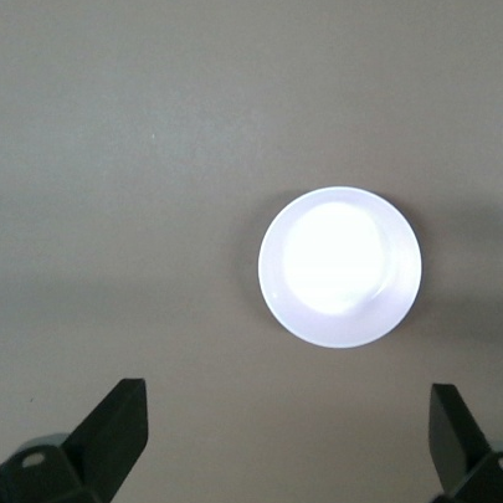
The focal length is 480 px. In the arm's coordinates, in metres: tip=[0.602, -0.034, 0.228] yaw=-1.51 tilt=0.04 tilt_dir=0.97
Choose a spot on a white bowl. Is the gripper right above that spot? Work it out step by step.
White bowl: pixel (338, 263)
Where the gripper would land: (317, 288)
Offset right in the picture ≈ 0.017 m
Offset up in the picture ≈ 0.020 m
Picture right, in the arm's axes = (cos(yaw), sin(yaw)) = (cos(-1.51), sin(-1.51)) = (0.061, -0.998)
Picture up, in the arm's axes = (-sin(yaw), cos(yaw)) = (0.998, 0.061)
Move = offset right × picture right + offset up × picture up = 0.017 × (0.061, -0.998) + 0.020 × (0.998, 0.061) = (0.021, -0.016) m
Target = tip + move = (0.602, -0.034) + (0.021, -0.016) = (0.623, -0.050) m
Distance to move = √(0.021² + (-0.016)²) = 0.026 m
Lined up (within 0.02 m)? 0.026 ≥ 0.02, so no
